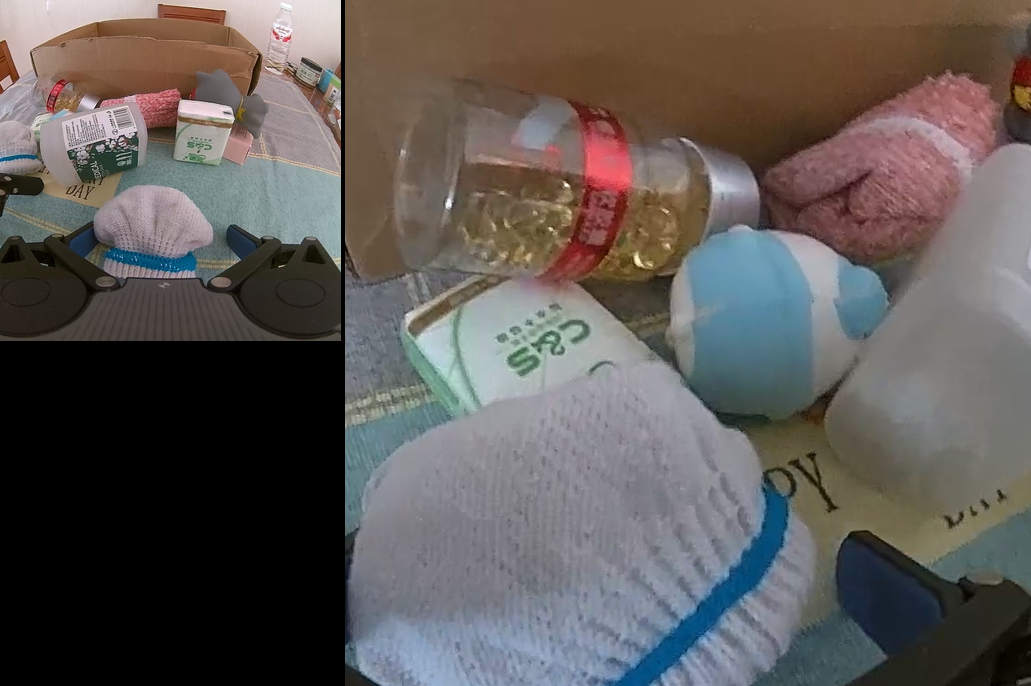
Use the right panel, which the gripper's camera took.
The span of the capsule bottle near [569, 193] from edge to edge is 0.042 meters.
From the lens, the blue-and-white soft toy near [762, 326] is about 0.143 meters away.
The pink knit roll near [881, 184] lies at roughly 0.163 meters from the camera.
